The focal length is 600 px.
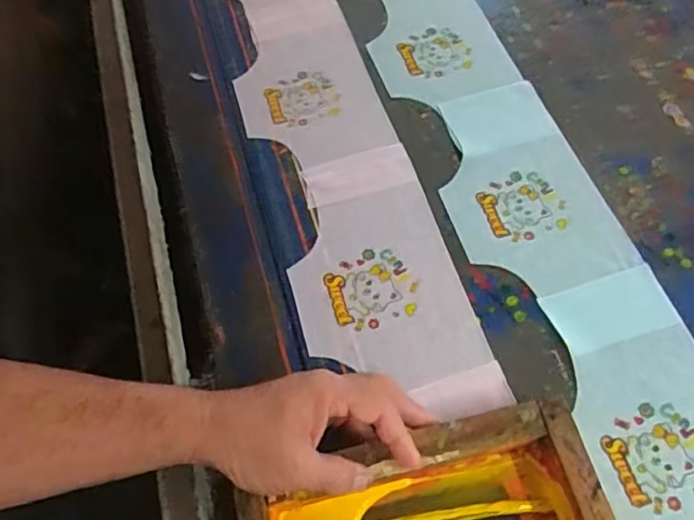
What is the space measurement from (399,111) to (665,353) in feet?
1.186

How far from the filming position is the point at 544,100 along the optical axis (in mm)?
660

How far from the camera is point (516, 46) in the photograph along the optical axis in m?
0.703

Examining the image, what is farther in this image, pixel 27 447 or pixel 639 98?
pixel 639 98

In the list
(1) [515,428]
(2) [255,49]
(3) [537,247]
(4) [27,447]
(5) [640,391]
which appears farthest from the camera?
(2) [255,49]

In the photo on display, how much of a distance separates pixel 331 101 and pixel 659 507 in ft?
1.636

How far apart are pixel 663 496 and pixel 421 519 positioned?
0.188 metres

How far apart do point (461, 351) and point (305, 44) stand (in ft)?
1.376

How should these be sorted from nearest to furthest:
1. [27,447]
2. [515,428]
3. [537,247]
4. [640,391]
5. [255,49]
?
[27,447] < [515,428] < [640,391] < [537,247] < [255,49]

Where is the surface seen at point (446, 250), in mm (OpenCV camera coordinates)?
(96, -10, 576)

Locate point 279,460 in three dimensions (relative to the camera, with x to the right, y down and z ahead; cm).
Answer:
(-4.4, 13.0, 40.0)

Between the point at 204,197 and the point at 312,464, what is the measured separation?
0.345 meters

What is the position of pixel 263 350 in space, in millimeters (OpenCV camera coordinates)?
(-76, 81, 553)

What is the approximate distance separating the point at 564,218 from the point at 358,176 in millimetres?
211

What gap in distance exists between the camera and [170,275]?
59.6 centimetres

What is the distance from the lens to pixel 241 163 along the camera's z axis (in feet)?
2.166

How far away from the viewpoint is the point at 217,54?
0.733m

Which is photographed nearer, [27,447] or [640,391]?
[27,447]

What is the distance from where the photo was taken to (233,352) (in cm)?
55.1

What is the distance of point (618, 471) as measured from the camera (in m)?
0.475

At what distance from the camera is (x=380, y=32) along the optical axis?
728 mm

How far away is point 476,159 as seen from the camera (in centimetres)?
62.4
